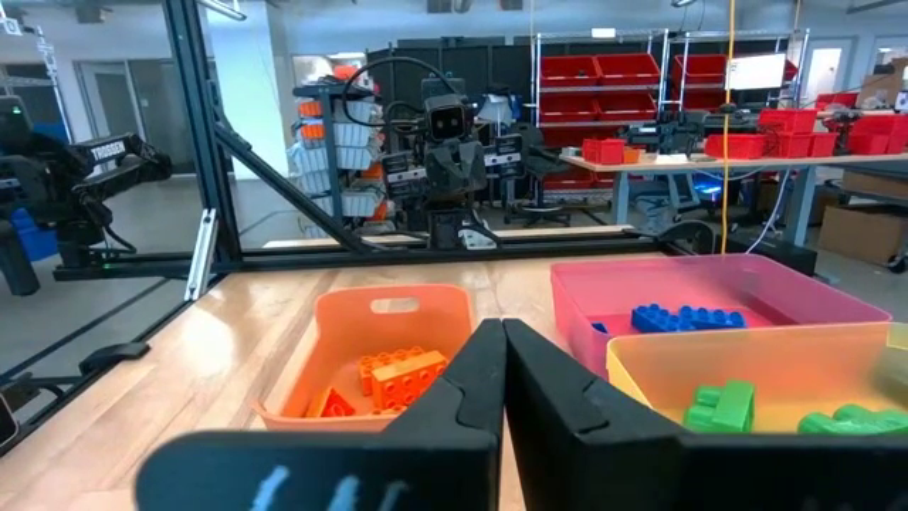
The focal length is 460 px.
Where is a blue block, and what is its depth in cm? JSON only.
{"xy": [707, 318], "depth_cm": 47.9}
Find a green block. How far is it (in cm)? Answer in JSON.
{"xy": [720, 413], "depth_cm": 32.1}
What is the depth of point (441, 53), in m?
4.31
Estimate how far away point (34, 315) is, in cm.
254.2
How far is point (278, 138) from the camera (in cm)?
425.8
